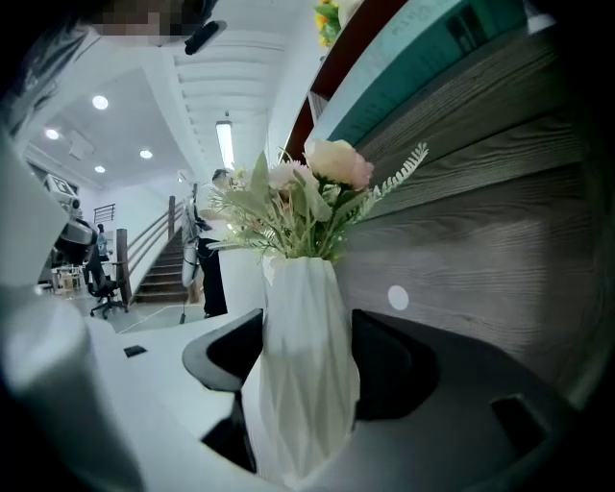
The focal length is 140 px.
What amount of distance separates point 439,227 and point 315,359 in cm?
22.3

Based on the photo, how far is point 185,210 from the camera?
3.700 ft

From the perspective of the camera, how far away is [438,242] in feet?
0.56

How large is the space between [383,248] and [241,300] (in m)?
0.96

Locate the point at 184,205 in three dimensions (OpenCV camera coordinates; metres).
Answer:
(-1.221, -0.374, 1.135)

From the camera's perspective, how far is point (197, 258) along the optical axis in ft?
3.69

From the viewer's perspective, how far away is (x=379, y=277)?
0.958 feet

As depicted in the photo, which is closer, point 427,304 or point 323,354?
point 323,354

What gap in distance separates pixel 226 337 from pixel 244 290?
97.4cm

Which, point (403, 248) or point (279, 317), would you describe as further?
point (403, 248)

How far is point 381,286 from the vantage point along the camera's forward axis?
29.0cm

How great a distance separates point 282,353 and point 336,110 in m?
0.20

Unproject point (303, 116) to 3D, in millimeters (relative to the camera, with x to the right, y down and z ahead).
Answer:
(-14, -280, 261)

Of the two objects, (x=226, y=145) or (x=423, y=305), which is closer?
(x=423, y=305)

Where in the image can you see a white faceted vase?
(301, 384)

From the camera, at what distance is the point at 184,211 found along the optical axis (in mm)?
1126

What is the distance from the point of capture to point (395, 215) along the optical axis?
23.4cm

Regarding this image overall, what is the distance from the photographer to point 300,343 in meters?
0.08
